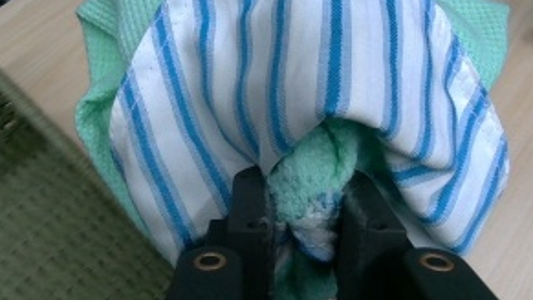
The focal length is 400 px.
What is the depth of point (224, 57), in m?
0.09
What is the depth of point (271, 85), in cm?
8.2
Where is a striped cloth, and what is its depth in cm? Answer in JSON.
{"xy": [288, 55], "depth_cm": 7.9}
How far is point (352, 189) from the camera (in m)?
0.09
